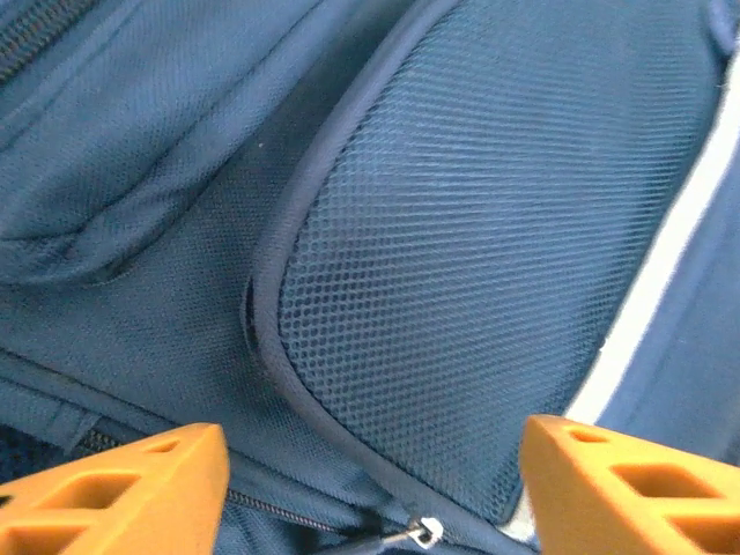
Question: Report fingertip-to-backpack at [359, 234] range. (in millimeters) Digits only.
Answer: 45

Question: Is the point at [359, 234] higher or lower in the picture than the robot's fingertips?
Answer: higher

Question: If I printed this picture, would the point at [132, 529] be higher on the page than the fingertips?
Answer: no

